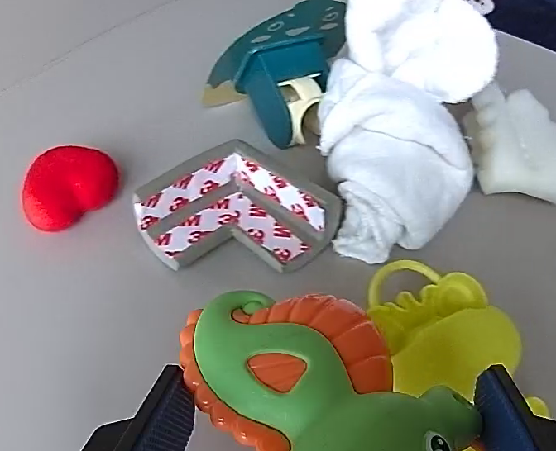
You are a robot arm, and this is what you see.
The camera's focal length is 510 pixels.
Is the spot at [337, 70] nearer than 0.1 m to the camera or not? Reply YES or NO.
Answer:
NO
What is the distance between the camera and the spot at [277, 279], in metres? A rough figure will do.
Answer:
0.20 m
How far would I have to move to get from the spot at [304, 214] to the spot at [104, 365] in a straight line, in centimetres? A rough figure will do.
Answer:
10 cm
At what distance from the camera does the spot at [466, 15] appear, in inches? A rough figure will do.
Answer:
7 in
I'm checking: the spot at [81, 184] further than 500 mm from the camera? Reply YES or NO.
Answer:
NO
